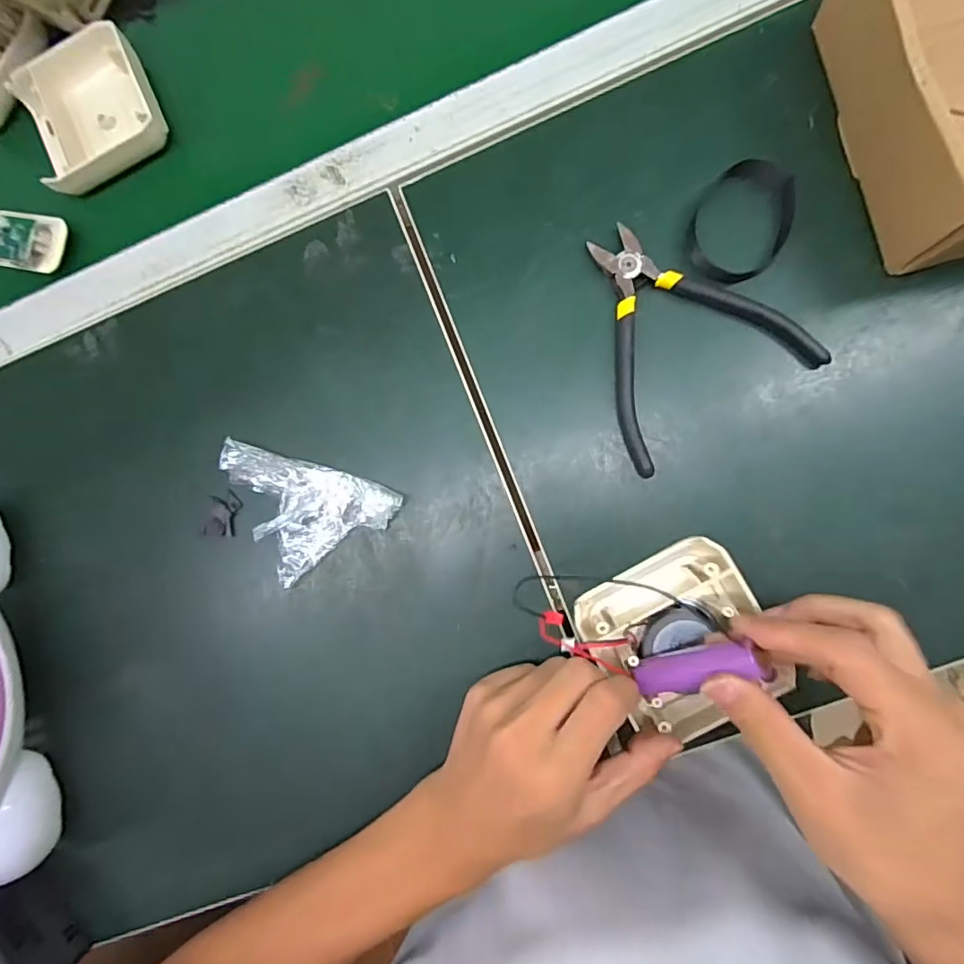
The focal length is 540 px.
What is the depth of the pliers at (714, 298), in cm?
32.7
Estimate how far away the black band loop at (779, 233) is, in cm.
32.2
